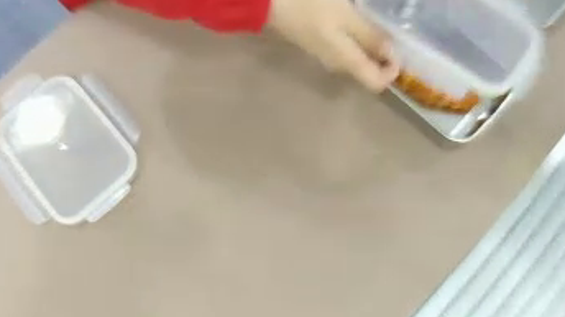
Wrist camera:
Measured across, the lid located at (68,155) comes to 139 mm.
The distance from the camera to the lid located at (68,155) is 726 mm.
